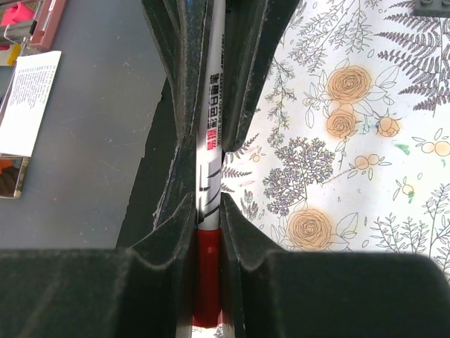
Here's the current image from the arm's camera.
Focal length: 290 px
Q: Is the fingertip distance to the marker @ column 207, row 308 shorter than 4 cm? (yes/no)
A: No.
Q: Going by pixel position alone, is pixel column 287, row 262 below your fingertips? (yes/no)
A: Yes.
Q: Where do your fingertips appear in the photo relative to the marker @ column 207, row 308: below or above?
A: Above.
